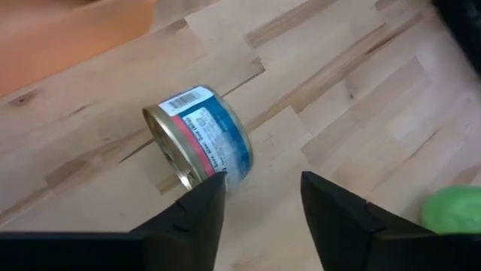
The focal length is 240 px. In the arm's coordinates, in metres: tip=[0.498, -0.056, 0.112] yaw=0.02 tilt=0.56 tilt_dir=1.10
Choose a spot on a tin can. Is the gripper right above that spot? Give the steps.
Tin can: at (200, 145)
Spot straight below the gripper: (233, 177)
Gap right in the picture ≈ -0.025 m
Gap up in the picture ≈ 0.019 m
Picture right, in the arm's axes = (cos(yaw), sin(yaw)) = (cos(0.02), sin(0.02)) = (1.000, 0.020)
Picture up, in the arm's axes = (-sin(yaw), cos(yaw)) = (-0.020, 1.000)
Move = gap right * picture right + gap up * picture up = -0.025 * (1.000, 0.020) + 0.019 * (-0.020, 1.000) = (-0.025, 0.018) m
Target = tip + move = (0.498, -0.056) + (-0.025, 0.018) = (0.473, -0.038) m
Distance to move = sqrt((-0.025)^2 + 0.018^2) = 0.031 m
Lined up (within 0.02 m)? 0.031 >= 0.02, so no
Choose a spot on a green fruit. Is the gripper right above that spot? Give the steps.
Green fruit: at (453, 208)
Spot straight below the gripper: (233, 177)
Gap right in the picture ≈ 0.233 m
Gap up in the picture ≈ -0.034 m
Picture right, in the arm's axes = (cos(yaw), sin(yaw)) = (cos(0.02), sin(0.02)) = (1.000, 0.020)
Picture up, in the arm's axes = (-sin(yaw), cos(yaw)) = (-0.020, 1.000)
Move = gap right * picture right + gap up * picture up = 0.233 * (1.000, 0.020) + (-0.034) * (-0.020, 1.000) = (0.234, -0.029) m
Target = tip + move = (0.498, -0.056) + (0.234, -0.029) = (0.732, -0.085) m
Distance to move = sqrt(0.234^2 + (-0.029)^2) = 0.236 m
Lined up (within 0.02 m)? 0.236 >= 0.02, so no
